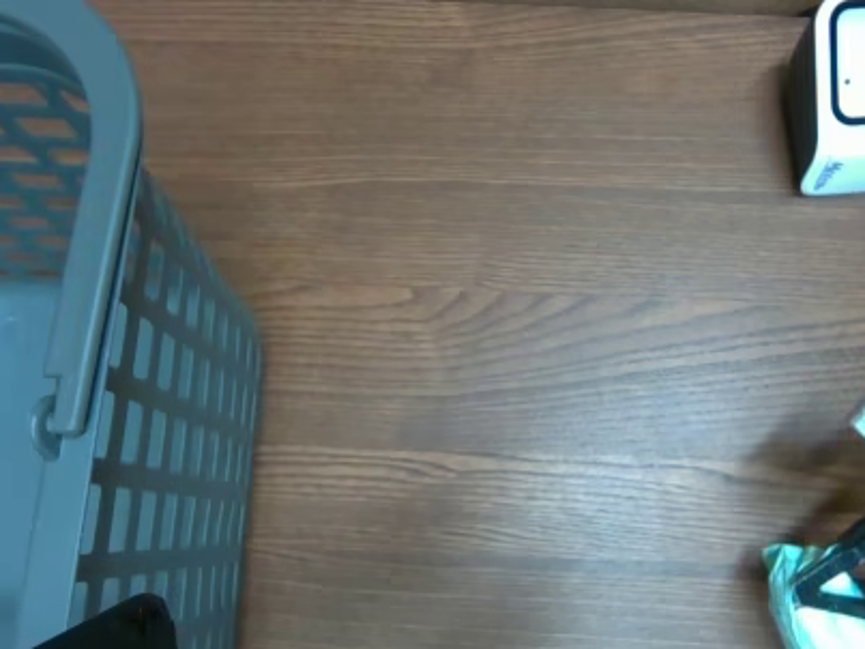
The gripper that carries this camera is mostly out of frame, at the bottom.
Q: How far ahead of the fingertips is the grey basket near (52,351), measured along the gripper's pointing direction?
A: 0.133 metres
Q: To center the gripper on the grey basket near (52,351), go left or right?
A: left
